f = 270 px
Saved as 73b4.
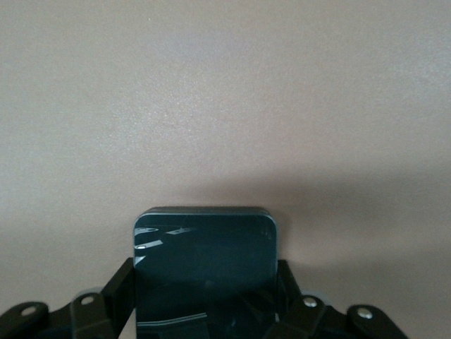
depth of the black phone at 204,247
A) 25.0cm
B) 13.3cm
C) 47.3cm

B

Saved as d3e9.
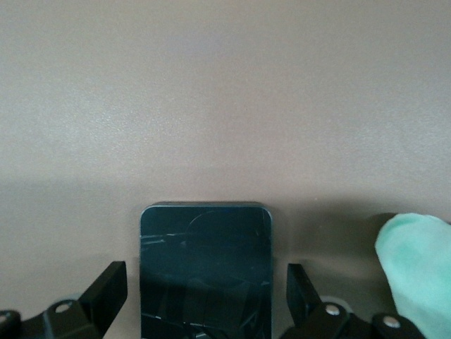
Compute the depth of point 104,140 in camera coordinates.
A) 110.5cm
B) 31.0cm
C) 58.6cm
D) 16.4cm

D

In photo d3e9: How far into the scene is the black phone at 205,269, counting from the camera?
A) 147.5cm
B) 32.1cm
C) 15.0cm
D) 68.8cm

C

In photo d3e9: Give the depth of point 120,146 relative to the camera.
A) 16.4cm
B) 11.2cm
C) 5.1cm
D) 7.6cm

A

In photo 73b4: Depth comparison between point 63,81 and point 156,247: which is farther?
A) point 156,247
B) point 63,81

B

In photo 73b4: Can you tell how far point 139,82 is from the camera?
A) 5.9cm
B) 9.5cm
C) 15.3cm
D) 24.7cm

C

